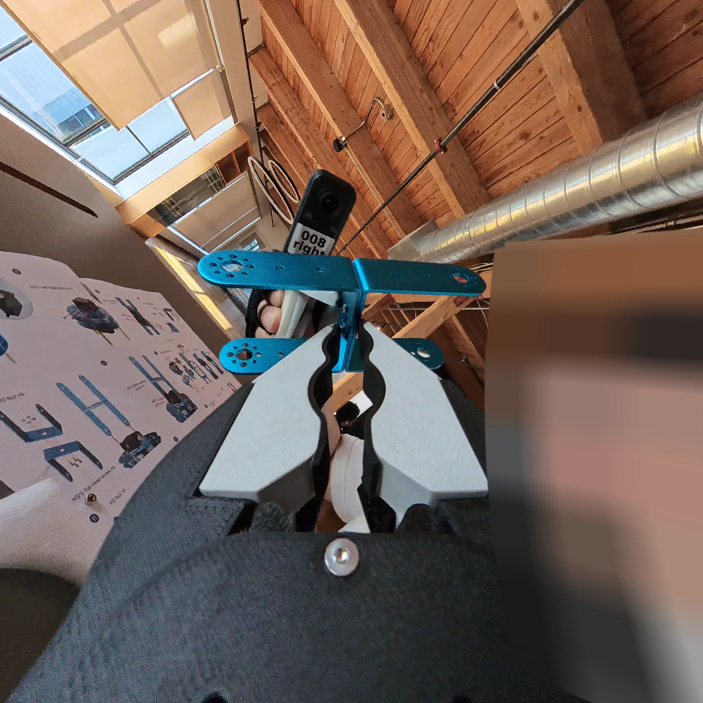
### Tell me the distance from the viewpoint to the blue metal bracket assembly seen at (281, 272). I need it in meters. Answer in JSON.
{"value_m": 0.124}

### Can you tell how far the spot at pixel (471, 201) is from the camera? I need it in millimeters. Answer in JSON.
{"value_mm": 2703}

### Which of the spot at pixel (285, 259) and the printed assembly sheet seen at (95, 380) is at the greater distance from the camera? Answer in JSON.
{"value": "printed assembly sheet seen at (95, 380)"}

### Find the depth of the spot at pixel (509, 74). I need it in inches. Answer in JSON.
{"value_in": 56.1}

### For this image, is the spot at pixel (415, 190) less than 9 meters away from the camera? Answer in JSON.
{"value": true}

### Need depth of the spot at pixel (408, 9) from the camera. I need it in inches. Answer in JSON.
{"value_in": 87.2}

